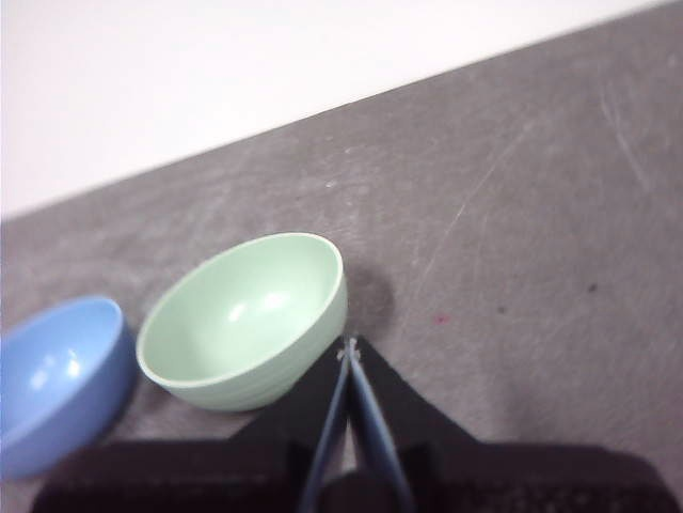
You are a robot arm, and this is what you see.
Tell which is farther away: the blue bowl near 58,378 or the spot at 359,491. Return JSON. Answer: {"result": "blue bowl near 58,378"}
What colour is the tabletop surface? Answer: The tabletop surface is grey.
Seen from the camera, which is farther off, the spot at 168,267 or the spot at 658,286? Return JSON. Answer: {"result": "spot at 168,267"}
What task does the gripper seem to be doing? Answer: Picking up or moving a bowl
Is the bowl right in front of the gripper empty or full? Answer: Empty
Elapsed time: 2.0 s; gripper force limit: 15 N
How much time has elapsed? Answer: The elapsed time is 2.0 s.
